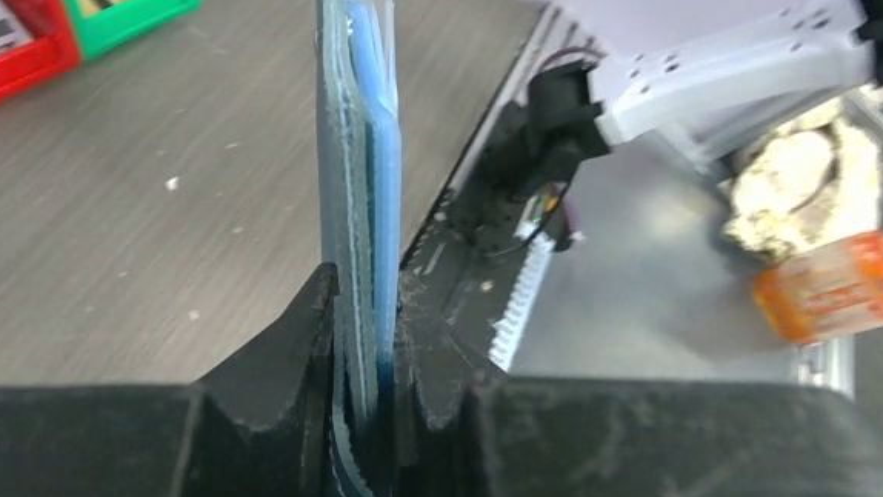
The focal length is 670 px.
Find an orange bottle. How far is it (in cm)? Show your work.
Pixel: (854, 286)
Opposite edges: (854, 235), (876, 326)
Apparent size = sqrt((876 - 854)**2 + (326 - 235)**2) = 94 px
Physical size ~ 10.1 cm
Distance from the camera = focal length * physical size / apparent size = 670 * 10.1 / 94 = 72.0 cm
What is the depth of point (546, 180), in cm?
62.8
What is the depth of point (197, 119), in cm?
55.5
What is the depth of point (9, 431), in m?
0.033
